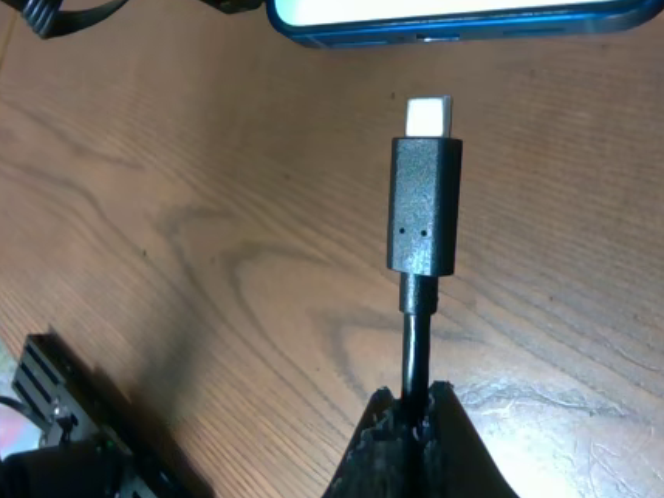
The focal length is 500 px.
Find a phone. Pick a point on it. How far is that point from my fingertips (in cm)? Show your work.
Where the fingertips would meet: pixel (398, 431), depth ≈ 9.5 cm
Phone: pixel (336, 8), depth ≈ 9.3 cm
Ahead = object depth − fingertip depth = 9.3 − 9.5 = -0.2 cm
Right of the fingertips ≈ -1.1 cm
Down from the fingertips ≈ -7.9 cm
Straight-line distance = √(ahead² + right² + down²) = √((-0.2)² + (-1.1)² + (-7.9)²) = 8.0 cm
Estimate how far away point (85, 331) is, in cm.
48.2
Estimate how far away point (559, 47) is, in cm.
26.7
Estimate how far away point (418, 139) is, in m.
0.09
